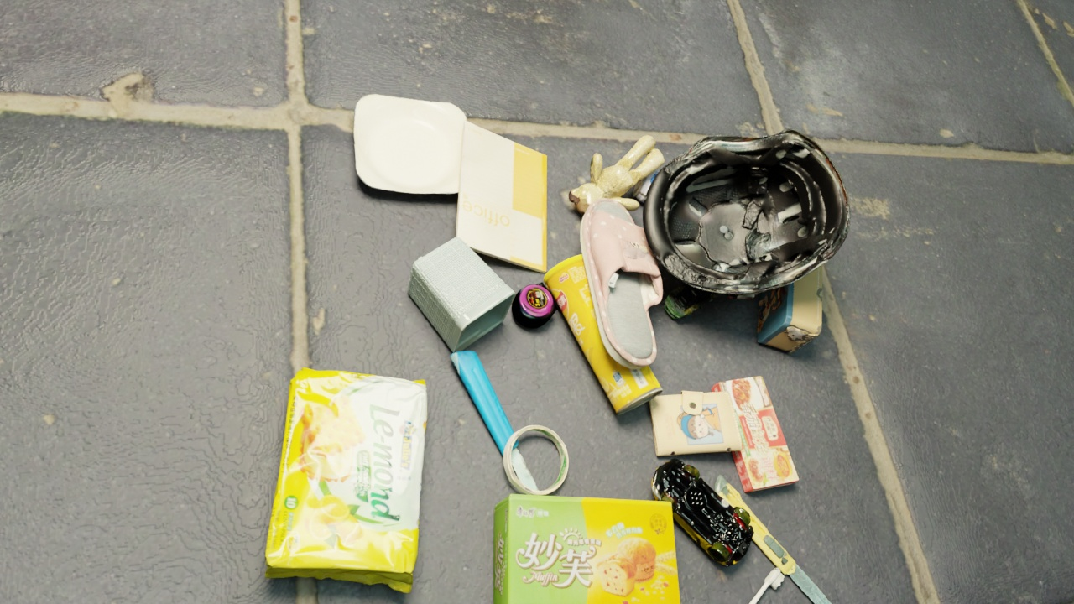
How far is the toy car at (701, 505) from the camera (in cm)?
97.9
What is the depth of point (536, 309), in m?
1.02
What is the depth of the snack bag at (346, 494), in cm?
86.5
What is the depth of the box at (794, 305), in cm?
115.1
